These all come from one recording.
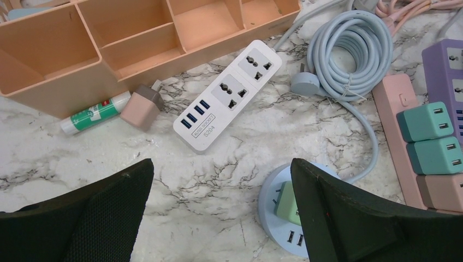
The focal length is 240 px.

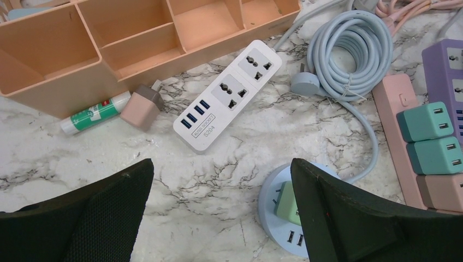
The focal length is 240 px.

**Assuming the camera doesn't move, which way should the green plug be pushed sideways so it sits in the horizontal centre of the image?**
left

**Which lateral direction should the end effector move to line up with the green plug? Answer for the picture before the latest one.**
right

